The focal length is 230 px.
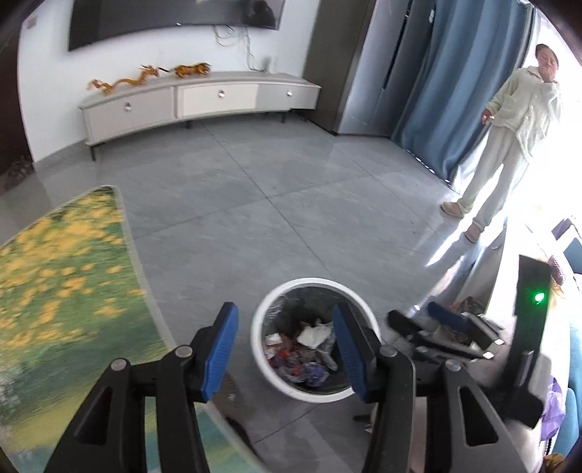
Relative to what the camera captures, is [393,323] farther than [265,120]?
No

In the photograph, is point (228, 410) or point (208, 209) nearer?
point (228, 410)

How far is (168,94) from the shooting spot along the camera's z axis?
1088 millimetres

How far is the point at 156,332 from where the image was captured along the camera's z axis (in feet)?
0.513

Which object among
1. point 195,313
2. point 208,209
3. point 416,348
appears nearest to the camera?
point 416,348

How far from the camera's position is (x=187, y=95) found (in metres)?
1.175

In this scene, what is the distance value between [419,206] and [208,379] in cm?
155.7

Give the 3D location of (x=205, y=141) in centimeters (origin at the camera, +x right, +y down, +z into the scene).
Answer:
(-55.1, -62.9, 134.8)

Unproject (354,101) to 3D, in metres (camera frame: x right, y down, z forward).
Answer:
(0.518, -1.098, 1.591)

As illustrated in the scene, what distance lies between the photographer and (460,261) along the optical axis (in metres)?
1.066

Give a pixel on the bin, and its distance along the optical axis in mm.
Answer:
(261, 360), 338 mm

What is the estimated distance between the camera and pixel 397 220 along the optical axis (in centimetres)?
116.3

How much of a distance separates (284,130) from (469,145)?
1.638m

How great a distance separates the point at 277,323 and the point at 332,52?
1995 mm

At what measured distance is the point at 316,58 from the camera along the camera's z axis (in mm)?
1587

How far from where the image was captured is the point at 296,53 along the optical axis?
159.3cm

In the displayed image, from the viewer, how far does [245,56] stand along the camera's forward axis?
140.8cm

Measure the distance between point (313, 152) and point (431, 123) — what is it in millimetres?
1292
